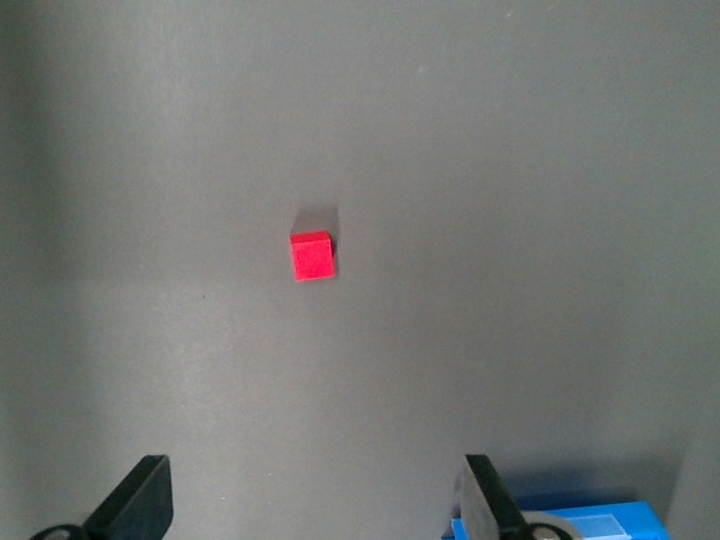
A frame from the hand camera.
Q: What's the actual width across the red cube @ [313, 255]?
A: roughly 0.037 m
